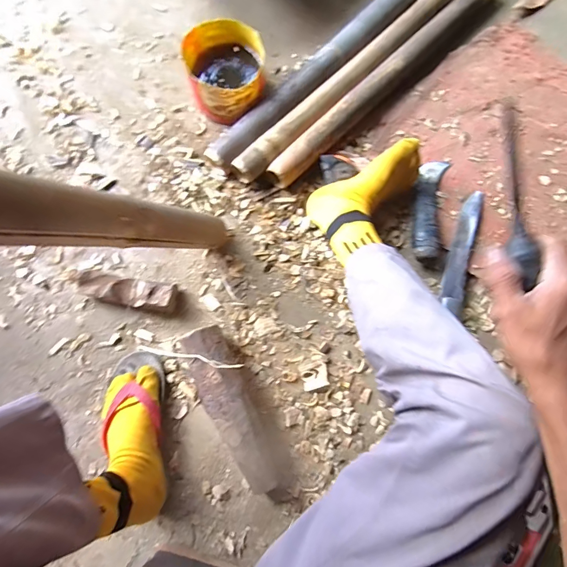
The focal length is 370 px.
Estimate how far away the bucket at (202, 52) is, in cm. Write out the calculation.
Edges: (225, 18), (225, 125)
Physical size across the line of sight ≈ 20.5 cm
Size in pixels = 125 - 18 = 107 px
Distance = focal length · physical size / size in pixels = 370 · 20.5 / 107 = 70.9 cm
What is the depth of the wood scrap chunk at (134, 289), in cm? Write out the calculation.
Edges: (77, 283), (176, 300)
Physical size across the line of sight ≈ 17.1 cm
Size in pixels = √((176 - 77)² + (300 - 283)²) = 100 px
Distance = focal length · physical size / size in pixels = 370 · 17.1 / 100 = 63.3 cm
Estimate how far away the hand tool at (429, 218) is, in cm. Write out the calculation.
Edges: (434, 161), (423, 262)
Physical size across the line of sight ≈ 17.9 cm
Size in pixels = √((434 - 423)² + (262 - 161)²) = 102 px
Distance = focal length · physical size / size in pixels = 370 · 17.9 / 102 = 64.9 cm
